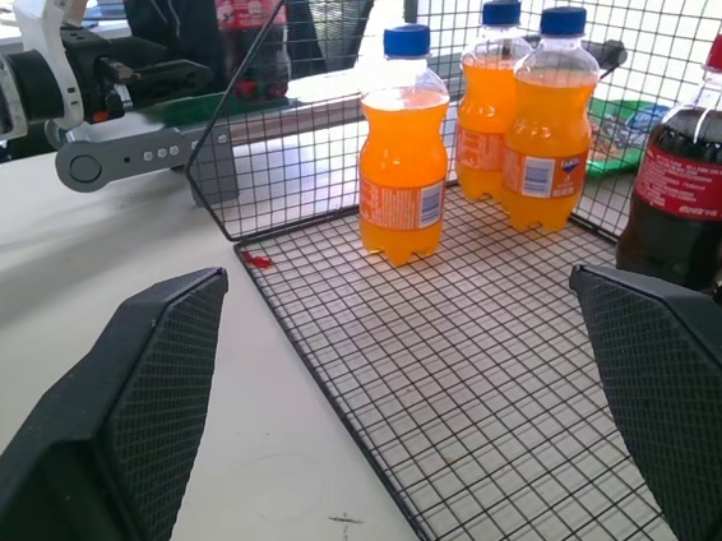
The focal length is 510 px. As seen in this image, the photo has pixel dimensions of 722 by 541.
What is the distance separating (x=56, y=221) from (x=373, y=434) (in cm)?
36.3

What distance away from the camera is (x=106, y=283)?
14.43 inches

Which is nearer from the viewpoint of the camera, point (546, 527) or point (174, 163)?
point (546, 527)

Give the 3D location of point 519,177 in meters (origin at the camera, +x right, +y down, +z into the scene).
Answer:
(0.120, -0.070, 0.379)

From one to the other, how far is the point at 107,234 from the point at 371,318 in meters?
0.252

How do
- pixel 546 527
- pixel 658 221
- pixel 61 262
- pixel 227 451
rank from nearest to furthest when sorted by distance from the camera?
pixel 546 527 < pixel 227 451 < pixel 658 221 < pixel 61 262

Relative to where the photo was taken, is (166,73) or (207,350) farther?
(166,73)

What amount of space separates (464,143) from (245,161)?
0.219m

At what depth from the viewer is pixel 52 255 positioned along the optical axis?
400 millimetres

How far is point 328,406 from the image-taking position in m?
0.271

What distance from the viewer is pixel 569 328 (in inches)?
12.40

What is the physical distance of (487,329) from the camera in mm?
317

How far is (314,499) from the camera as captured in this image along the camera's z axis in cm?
22.8

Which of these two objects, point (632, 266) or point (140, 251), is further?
point (140, 251)

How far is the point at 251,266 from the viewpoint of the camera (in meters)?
0.379

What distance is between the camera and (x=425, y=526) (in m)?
0.217

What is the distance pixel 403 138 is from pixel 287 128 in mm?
191

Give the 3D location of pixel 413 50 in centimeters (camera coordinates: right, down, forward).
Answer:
(3.2, -13.4, 30.2)

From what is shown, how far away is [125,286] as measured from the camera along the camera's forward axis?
36.3 cm

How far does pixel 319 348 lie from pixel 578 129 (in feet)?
0.782

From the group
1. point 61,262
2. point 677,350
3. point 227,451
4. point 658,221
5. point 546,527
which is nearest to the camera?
point 677,350

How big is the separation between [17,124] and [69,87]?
4.4 centimetres

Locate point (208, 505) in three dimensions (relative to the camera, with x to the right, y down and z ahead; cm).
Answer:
(-6.8, 10.5, 22.5)
